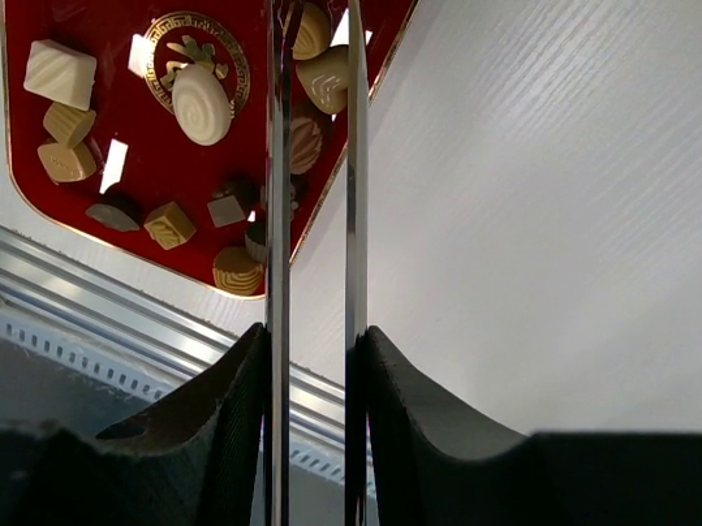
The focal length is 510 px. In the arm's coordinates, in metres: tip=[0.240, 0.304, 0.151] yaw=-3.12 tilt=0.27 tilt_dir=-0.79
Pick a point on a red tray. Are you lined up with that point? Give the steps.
Red tray: at (90, 4)
Spot straight below the gripper: (371, 138)
Gap right in the picture ≈ -0.133 m
Gap up in the picture ≈ 0.056 m
Picture right, in the arm's axes = (cos(yaw), sin(yaw)) = (cos(-3.12), sin(-3.12)) = (-1.000, -0.022)
Picture up, in the arm's axes = (-sin(yaw), cos(yaw)) = (0.022, -1.000)
Move = gap right × picture right + gap up × picture up = -0.133 × (-1.000, -0.022) + 0.056 × (0.022, -1.000) = (0.134, -0.053) m
Target = tip + move = (0.240, 0.304) + (0.134, -0.053) = (0.374, 0.251) m
Length of the move = √(0.134² + (-0.053)²) = 0.144 m
Lined up (within 0.02 m)? 0.144 ≥ 0.02, so no
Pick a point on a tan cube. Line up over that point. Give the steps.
Tan cube: at (168, 223)
Spot straight below the gripper: (371, 138)
Gap right in the picture ≈ -0.111 m
Gap up in the picture ≈ -0.056 m
Picture right, in the arm's axes = (cos(yaw), sin(yaw)) = (cos(-3.12), sin(-3.12)) = (-1.000, -0.022)
Picture up, in the arm's axes = (-sin(yaw), cos(yaw)) = (0.022, -1.000)
Move = gap right × picture right + gap up × picture up = -0.111 × (-1.000, -0.022) + (-0.056) × (0.022, -1.000) = (0.110, 0.058) m
Target = tip + move = (0.240, 0.304) + (0.110, 0.058) = (0.350, 0.362) m
Length of the move = √(0.110² + 0.058²) = 0.124 m
Already lined up (within 0.02 m)? 0.124 ≥ 0.02, so no
